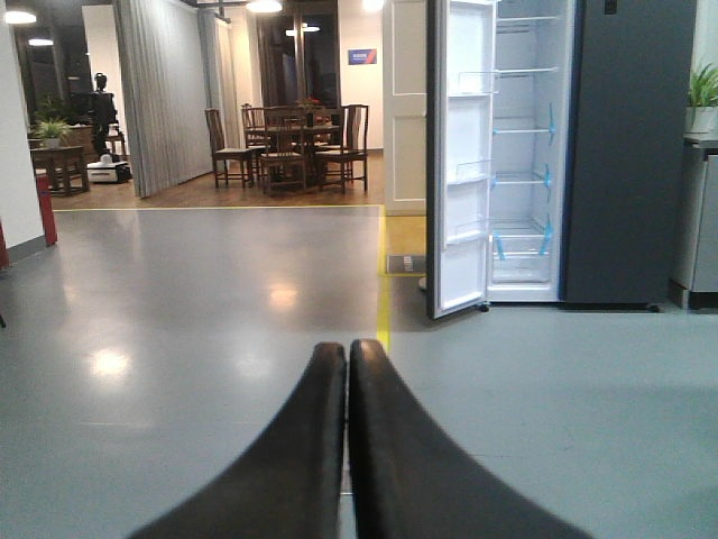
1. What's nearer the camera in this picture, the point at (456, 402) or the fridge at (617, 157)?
point at (456, 402)
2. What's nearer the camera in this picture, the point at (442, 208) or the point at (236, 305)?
point at (442, 208)
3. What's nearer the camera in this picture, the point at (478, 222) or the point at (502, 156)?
point at (478, 222)
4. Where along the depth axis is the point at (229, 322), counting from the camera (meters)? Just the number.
2.68
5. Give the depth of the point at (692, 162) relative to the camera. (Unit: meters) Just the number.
2.55
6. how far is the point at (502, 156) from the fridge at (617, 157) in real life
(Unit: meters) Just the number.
0.67
